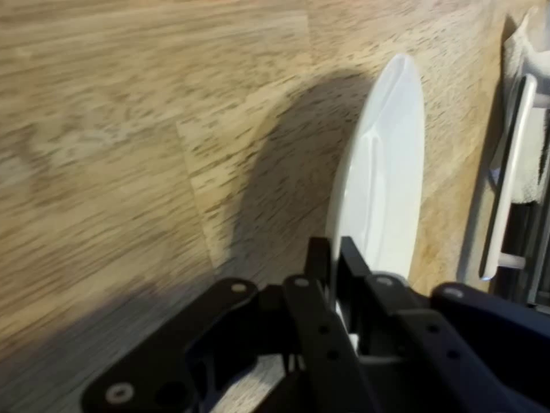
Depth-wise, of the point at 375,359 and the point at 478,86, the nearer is the point at 375,359.
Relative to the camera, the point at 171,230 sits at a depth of 146 mm.
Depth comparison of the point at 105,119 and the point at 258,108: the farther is the point at 258,108.
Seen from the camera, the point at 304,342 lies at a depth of 93 mm.
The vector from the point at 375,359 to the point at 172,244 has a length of 80 mm.
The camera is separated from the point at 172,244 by 147 mm.
